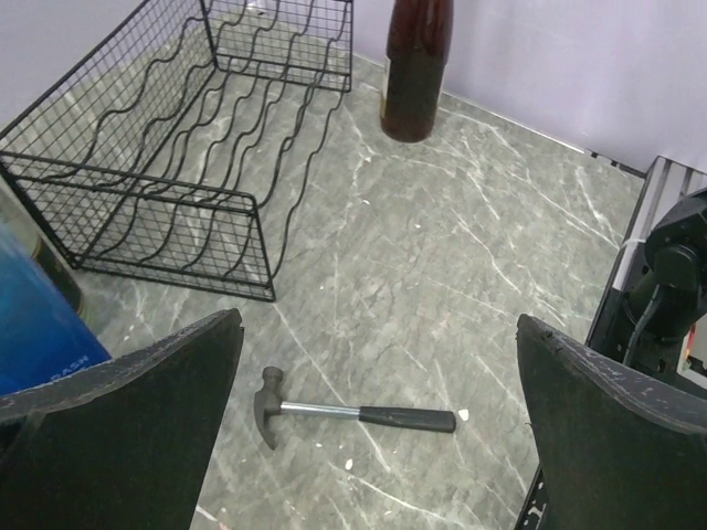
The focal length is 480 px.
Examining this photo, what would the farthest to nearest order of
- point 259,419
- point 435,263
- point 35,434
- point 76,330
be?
1. point 435,263
2. point 259,419
3. point 76,330
4. point 35,434

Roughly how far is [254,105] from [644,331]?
545mm

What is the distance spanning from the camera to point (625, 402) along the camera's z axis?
0.079m

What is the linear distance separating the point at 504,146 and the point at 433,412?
0.395 meters

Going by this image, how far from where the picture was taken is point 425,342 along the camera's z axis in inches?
17.60

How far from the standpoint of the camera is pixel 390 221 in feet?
1.770

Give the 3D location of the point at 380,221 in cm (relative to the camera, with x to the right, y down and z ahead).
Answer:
(3.2, -4.9, 53.9)

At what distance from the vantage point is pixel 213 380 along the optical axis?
13.1 centimetres

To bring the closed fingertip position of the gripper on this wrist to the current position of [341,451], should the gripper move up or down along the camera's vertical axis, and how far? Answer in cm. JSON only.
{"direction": "down", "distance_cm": 13.2}

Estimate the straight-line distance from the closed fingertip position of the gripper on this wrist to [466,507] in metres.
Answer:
0.283

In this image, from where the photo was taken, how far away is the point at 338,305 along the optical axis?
1.543ft

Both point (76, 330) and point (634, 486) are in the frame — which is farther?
point (76, 330)

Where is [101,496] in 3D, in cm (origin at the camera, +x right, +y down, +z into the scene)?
(-4.2, 3.9, 8.3)

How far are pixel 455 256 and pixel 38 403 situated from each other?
0.462 meters

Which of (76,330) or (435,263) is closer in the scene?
(76,330)

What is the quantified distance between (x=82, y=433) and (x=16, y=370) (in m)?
0.216

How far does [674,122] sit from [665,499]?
68.9 cm

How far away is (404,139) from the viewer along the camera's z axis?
0.626 meters

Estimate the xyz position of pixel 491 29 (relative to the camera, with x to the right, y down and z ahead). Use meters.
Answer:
(0.193, -0.331, 0.652)

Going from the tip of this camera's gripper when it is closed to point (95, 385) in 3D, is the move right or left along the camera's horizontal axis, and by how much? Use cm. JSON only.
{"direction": "left", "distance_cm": 5.4}

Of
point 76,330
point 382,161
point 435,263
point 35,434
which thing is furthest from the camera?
point 382,161

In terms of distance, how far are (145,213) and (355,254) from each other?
230mm

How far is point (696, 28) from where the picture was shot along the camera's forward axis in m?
0.514

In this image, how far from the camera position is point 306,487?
1.210ft

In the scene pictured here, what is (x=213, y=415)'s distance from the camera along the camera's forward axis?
0.132 meters

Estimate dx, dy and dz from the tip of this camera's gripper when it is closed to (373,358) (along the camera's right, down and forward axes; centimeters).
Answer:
(1.2, 6.7, 28.7)

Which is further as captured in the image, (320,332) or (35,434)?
(320,332)
